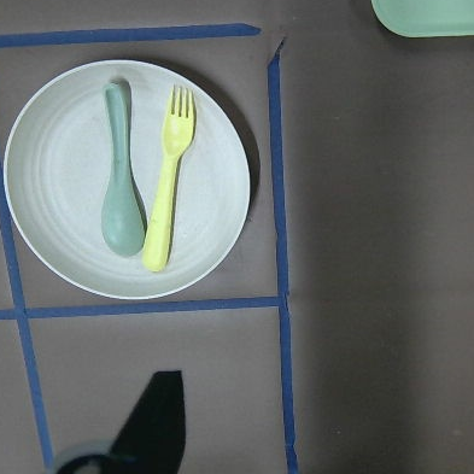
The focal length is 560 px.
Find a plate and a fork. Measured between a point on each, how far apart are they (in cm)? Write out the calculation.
Plate: pixel (58, 146), depth ~ 46.5 cm
Fork: pixel (179, 116), depth ~ 45.5 cm
Offset across the image ~ 10.5 cm
Depth offset = 46.5 - 45.5 = 1.0 cm
Distance = sqrt(offset across the image**2 + depth offset**2) = sqrt(10.5**2 + 1.0**2) = 10.5 cm
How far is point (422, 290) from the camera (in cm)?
50.5
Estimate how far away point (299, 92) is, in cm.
46.1
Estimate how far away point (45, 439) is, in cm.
53.1
